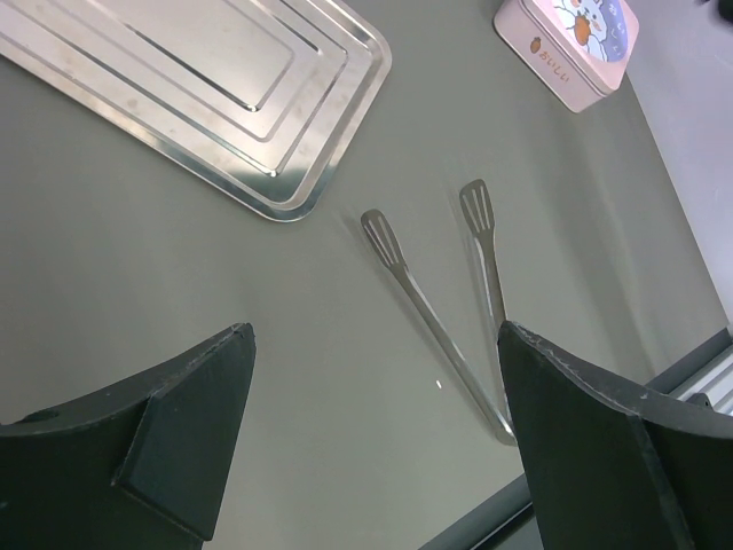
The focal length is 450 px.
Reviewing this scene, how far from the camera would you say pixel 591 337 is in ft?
1.777

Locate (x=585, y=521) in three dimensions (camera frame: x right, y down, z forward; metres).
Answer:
(0.041, 0.047, 0.085)

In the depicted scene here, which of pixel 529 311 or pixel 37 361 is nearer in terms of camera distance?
pixel 37 361

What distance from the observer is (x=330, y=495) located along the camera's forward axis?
35.5cm

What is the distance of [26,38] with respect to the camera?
1.077 feet

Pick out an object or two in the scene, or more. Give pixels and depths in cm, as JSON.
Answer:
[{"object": "pink box", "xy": [569, 47], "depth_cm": 56.4}]

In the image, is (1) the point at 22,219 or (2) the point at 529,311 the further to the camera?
(2) the point at 529,311

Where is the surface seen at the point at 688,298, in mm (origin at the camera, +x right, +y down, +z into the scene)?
(475, 34, 664)

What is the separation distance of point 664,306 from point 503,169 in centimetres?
32.4

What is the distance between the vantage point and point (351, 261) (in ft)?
1.352

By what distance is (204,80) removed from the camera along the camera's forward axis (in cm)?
38.5

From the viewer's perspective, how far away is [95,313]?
0.309 meters

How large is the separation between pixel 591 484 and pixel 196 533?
3.45 inches

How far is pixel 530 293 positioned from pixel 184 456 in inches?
18.41

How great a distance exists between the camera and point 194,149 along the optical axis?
14.44 inches

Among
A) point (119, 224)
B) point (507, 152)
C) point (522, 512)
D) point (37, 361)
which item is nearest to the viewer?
point (37, 361)

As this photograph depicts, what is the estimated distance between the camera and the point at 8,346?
283 mm

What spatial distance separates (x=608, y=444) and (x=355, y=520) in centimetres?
33.6
